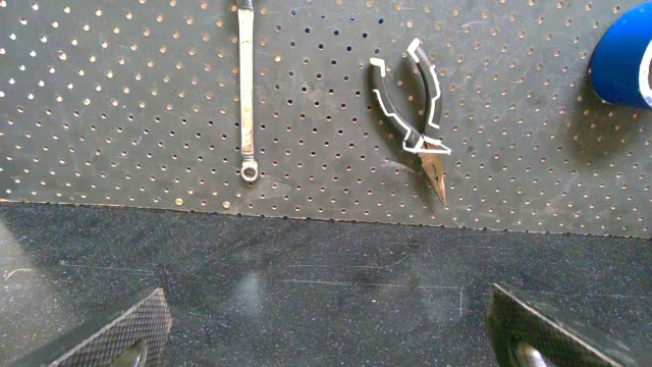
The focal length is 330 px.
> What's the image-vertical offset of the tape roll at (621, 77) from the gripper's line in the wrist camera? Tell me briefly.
0.031 meters up in the tool frame.
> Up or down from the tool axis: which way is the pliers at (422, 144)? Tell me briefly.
Go down.
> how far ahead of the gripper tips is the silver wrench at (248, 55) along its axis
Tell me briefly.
Around 0.250 meters to go.
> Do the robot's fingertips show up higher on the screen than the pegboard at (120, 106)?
No.
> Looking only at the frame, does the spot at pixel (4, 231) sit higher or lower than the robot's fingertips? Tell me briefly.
In the frame, the spot at pixel (4, 231) appears higher than the robot's fingertips.
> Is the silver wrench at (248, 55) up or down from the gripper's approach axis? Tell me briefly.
Shift up.
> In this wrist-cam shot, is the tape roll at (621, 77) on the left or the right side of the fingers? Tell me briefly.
Going by the photo, right.
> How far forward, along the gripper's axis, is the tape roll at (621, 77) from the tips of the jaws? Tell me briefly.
That'd be 0.236 meters.
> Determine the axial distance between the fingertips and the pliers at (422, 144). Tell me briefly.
The pliers at (422, 144): 0.250 meters.
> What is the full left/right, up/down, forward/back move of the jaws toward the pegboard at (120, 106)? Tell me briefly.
You'd move 0.202 meters left, 0.001 meters up and 0.245 meters forward.
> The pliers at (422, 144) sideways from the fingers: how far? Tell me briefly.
Should be 0.097 meters right.
